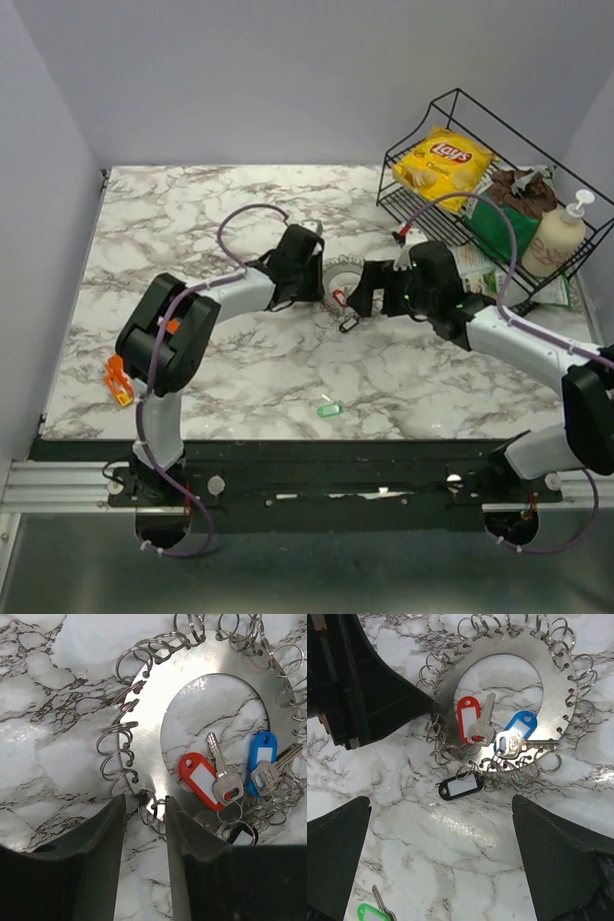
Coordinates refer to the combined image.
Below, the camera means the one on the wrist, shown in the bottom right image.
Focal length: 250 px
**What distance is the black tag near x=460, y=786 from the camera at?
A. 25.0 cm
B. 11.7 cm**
A

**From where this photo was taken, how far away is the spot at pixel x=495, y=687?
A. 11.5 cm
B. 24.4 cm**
B

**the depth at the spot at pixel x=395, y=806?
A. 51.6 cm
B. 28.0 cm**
B

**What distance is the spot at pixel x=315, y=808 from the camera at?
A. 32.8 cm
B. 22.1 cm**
A

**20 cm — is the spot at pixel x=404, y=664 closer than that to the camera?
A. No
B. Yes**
A

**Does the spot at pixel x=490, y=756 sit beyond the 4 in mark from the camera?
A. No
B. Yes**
B

